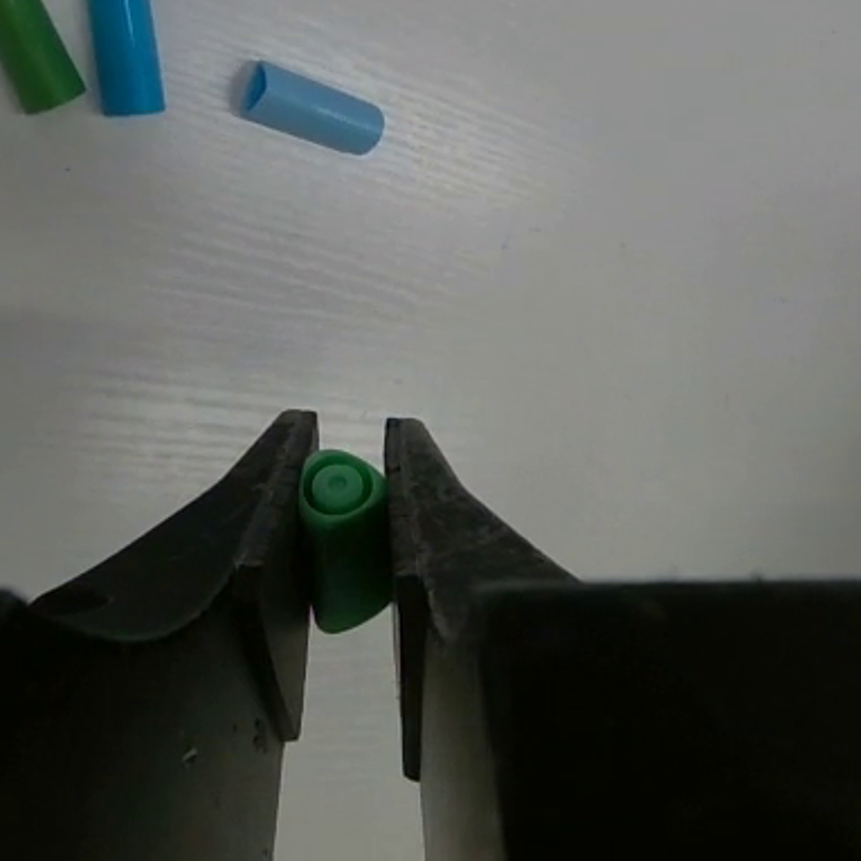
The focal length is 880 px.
Prompt: From the wrist camera, does the light blue cap at column 286, row 102 show up left or right of the gripper?
Response: Left.

Prompt: How far the fingers are from the green cap at column 342, row 491? I need it in centimetres.
Response: 3.3 cm.

